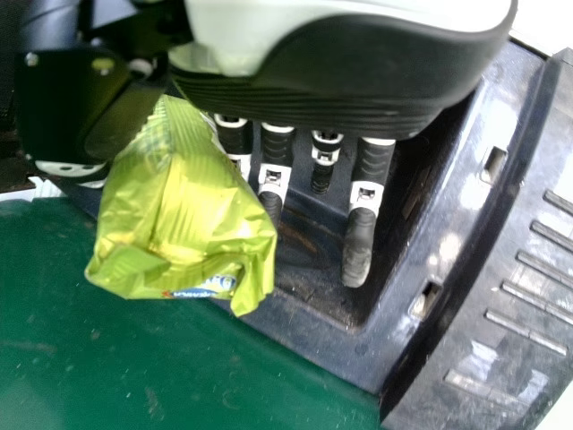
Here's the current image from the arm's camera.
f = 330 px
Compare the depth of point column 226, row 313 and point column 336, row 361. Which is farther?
point column 226, row 313
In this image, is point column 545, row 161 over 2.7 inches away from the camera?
yes
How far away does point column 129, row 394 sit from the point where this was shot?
about 5.1 inches
